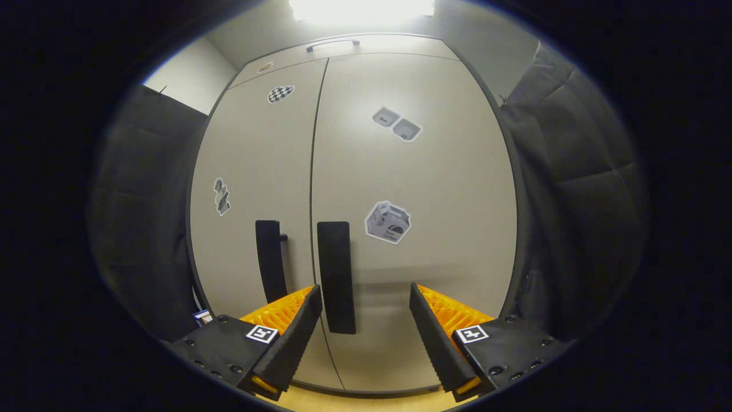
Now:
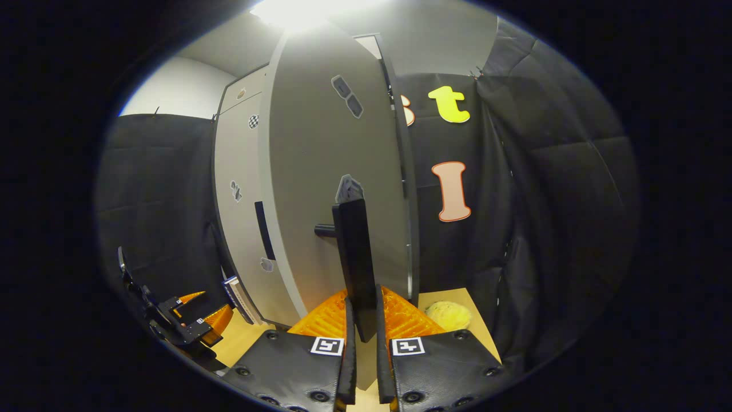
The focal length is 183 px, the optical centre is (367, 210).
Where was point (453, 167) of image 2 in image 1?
hidden
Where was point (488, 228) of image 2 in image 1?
hidden
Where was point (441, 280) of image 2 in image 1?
hidden
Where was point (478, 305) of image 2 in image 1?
hidden
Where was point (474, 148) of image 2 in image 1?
hidden
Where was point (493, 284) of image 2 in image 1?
hidden
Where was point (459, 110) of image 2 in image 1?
hidden
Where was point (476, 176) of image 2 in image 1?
hidden
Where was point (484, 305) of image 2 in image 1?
hidden
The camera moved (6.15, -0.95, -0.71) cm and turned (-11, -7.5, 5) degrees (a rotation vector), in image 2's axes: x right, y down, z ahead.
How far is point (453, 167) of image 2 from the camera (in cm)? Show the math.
Match in image 1: hidden, so can't triangulate
Estimated depth ≈ 77.7 cm
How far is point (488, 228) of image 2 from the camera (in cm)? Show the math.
Match in image 1: hidden, so can't triangulate
Estimated depth ≈ 77.3 cm
